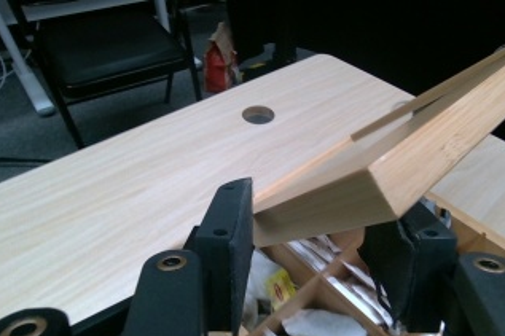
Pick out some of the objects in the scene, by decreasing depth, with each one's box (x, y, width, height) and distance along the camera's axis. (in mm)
red paper bag: [204, 22, 35, 70], 1568 mm
white plastic packet: [247, 248, 35, 53], 271 mm

